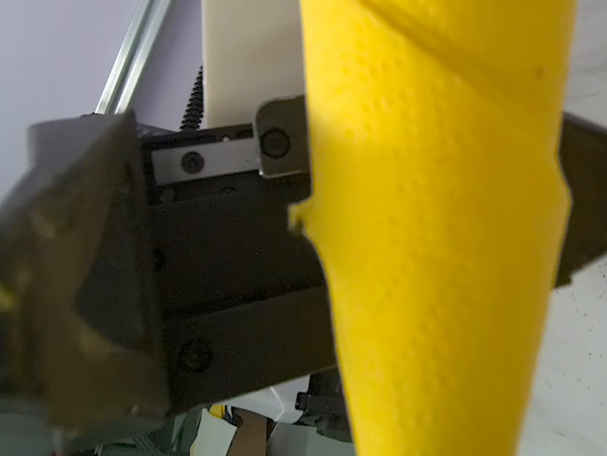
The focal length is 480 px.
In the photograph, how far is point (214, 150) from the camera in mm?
146

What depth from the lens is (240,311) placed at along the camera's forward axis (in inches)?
5.34

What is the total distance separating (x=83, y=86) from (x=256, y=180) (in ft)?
1.851

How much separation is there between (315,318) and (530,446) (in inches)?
13.15

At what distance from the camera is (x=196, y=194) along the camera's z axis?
0.144 meters

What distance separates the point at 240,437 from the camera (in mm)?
874

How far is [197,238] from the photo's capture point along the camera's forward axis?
141 mm

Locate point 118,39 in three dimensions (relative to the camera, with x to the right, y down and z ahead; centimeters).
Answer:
(-20.8, -20.9, 61.2)

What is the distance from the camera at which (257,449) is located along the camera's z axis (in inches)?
34.41

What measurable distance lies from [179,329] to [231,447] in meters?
0.787

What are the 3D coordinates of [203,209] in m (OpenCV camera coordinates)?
(-0.025, -0.006, 0.142)

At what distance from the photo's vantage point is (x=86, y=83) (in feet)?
2.080

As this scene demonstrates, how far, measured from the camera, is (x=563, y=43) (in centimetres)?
5.1

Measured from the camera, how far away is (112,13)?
0.600 metres

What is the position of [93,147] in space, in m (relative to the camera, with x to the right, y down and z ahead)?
(-0.035, -0.014, 0.096)
